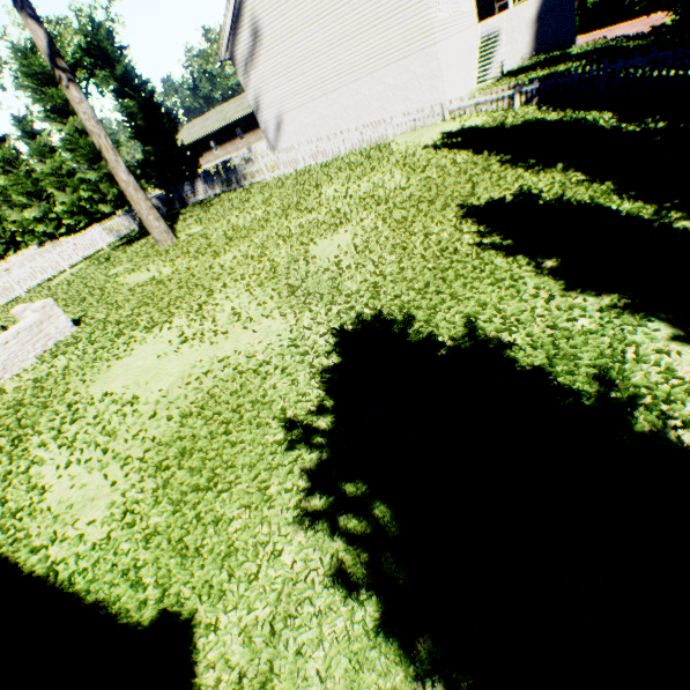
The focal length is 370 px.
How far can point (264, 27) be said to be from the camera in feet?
57.6

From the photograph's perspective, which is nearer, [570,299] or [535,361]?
[535,361]

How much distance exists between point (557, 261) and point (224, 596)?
6428 millimetres

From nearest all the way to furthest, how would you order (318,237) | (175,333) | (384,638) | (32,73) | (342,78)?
(384,638)
(175,333)
(318,237)
(342,78)
(32,73)

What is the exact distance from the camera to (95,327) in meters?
9.65

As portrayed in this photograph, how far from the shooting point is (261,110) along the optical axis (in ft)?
66.4

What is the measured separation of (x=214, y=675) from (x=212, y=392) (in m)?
3.51

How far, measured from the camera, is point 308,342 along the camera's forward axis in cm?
607

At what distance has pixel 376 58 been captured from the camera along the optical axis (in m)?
16.6

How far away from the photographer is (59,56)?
12.3 metres

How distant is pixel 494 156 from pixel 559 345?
7908mm

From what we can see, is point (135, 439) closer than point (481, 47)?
Yes

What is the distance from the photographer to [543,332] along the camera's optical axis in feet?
15.9

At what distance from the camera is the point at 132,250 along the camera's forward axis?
17.9 metres

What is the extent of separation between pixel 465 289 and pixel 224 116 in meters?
53.3

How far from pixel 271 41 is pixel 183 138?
4185cm

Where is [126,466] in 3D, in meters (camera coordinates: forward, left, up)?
(4.92, 2.91, -1.61)

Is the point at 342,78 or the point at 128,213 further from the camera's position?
the point at 128,213

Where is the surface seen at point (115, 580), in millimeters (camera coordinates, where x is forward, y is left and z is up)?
(3649, 2265, -2319)

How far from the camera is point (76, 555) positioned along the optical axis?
155 inches

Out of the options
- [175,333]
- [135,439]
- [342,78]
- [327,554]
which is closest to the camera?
[327,554]

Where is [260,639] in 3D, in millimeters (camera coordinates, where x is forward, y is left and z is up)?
(2974, 676, -2355)

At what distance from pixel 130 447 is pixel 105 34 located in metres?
32.4
